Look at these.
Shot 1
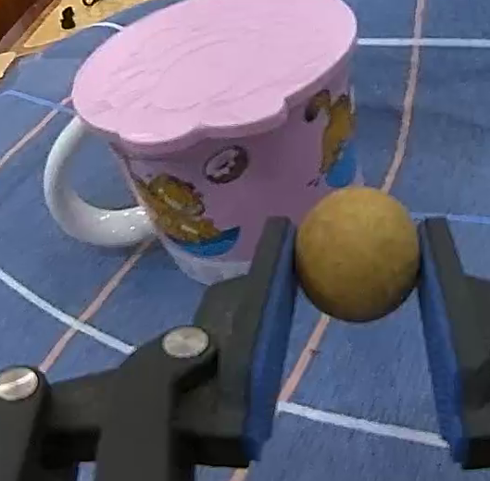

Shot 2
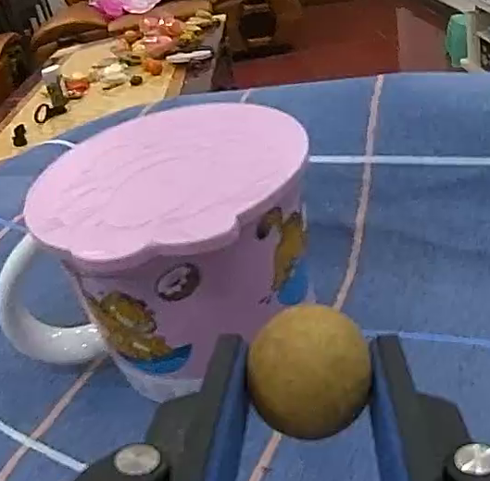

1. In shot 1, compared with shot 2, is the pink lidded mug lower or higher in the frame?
higher
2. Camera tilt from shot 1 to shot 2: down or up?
up
